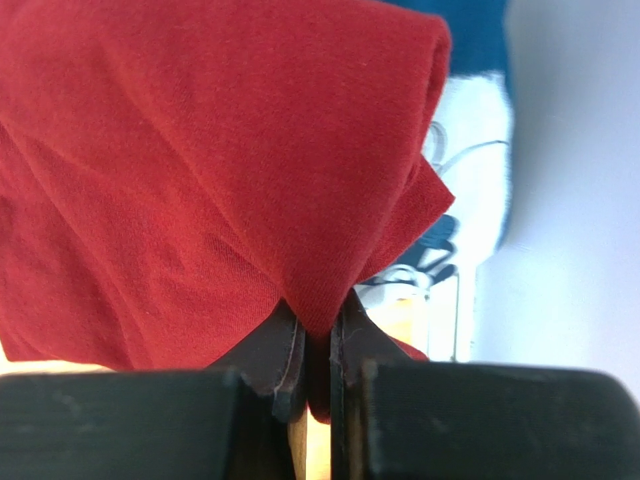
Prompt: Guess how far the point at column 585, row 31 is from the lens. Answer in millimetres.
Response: 220

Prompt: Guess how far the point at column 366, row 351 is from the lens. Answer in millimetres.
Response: 85

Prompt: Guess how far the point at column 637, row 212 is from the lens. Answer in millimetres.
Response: 202

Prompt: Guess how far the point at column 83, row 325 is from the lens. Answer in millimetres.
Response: 215

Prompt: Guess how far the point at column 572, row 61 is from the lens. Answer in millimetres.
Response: 230

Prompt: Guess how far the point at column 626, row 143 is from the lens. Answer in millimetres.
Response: 204

